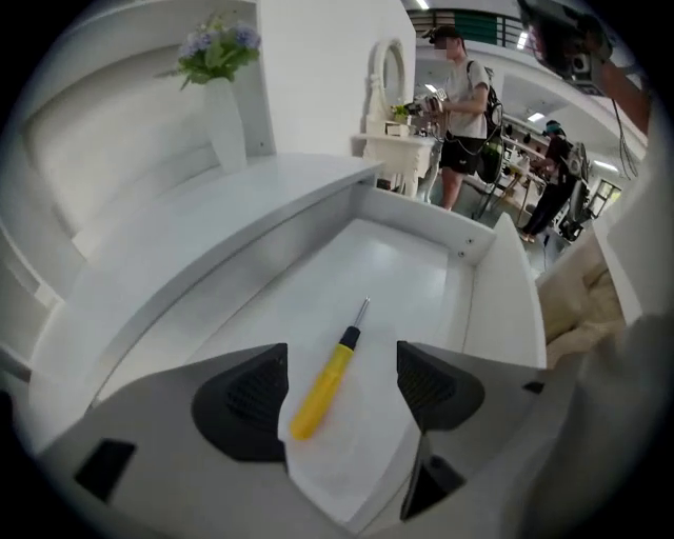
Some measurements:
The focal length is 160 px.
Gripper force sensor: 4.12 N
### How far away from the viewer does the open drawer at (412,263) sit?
Its depth is about 24.0 cm.

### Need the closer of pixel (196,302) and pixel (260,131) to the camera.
pixel (196,302)

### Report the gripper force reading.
The gripper force reading is 4.12 N.

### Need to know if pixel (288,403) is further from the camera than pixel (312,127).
no

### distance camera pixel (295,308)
I'd estimate 19.4 cm.

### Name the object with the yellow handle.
It is a screwdriver.

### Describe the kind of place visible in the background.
It is a large indoor room with ceiling lights, furniture and people standing around.

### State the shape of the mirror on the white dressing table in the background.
The mirror is oval.

